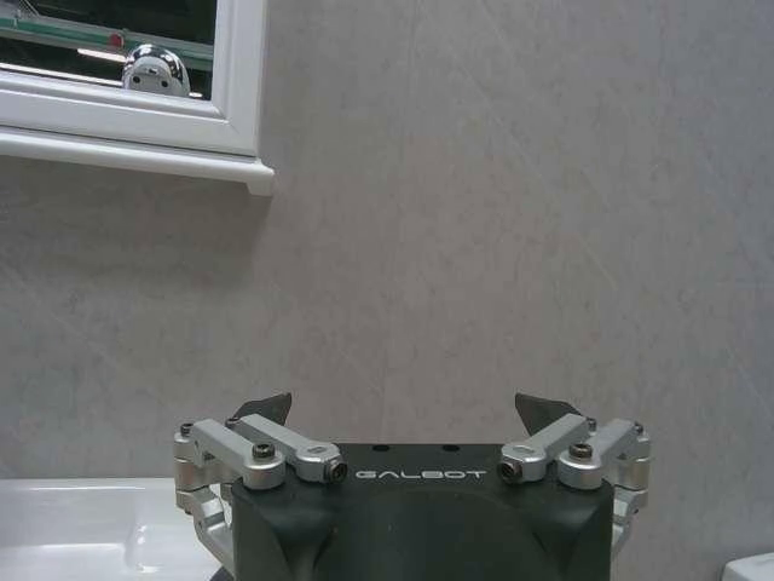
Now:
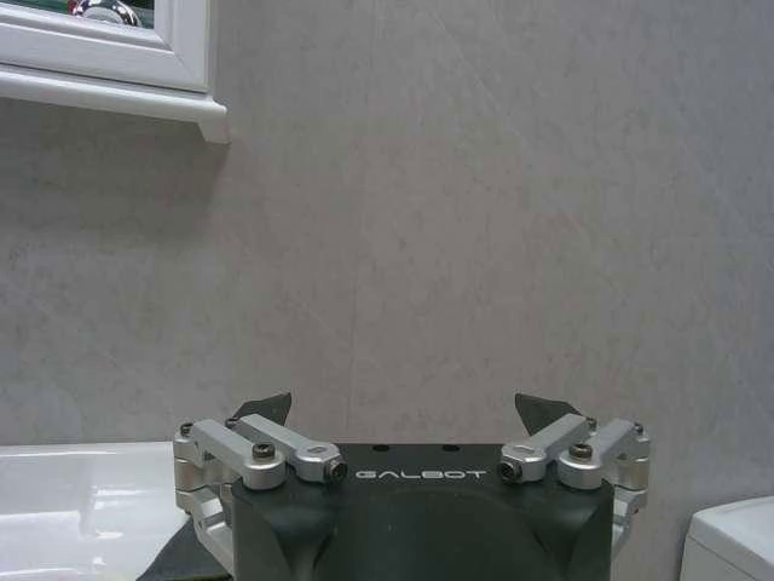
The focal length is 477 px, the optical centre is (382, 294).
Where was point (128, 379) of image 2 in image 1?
[172, 417]
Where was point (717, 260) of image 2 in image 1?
[748, 305]
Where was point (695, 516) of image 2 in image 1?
[728, 566]
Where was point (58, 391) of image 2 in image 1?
[107, 427]
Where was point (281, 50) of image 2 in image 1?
[322, 109]
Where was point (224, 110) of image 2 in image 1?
[271, 173]
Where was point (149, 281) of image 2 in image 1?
[194, 325]
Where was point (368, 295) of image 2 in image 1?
[399, 340]
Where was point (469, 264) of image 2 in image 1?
[498, 309]
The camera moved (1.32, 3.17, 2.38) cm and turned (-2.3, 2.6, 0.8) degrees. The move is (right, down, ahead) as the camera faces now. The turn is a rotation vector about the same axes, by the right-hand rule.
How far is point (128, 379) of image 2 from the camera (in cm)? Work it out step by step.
Same point in image 1: (172, 417)
Lens distortion: small
Without the rotation = (172, 417) rotated by (2.3, -2.6, -0.8) degrees = (149, 402)
Parallax in y = 402 - 379 = 23 px
Pixels from centre = 402 - 294 = 108 px
Depth = (focal length * move down - pixels from centre * move ahead) / parallax = (477 * 3.17 - 108 * 2.38) / 23 = (1512.09 - 257.04) / 23 = 1255.05 / 23 = 54.6 cm
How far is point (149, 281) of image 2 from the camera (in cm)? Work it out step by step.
Same point in image 1: (194, 325)
Lens distortion: small
Without the rotation = (194, 325) rotated by (2.3, -2.6, -0.8) degrees = (169, 309)
Parallax in y = 309 - 281 = 28 px
Pixels from centre = 309 - 294 = 15 px
Depth = (focal length * move down - pixels from centre * move ahead) / parallax = (477 * 3.17 - 15 * 2.38) / 28 = (1512.09 - 35.7) / 28 = 1476.39 / 28 = 52.7 cm
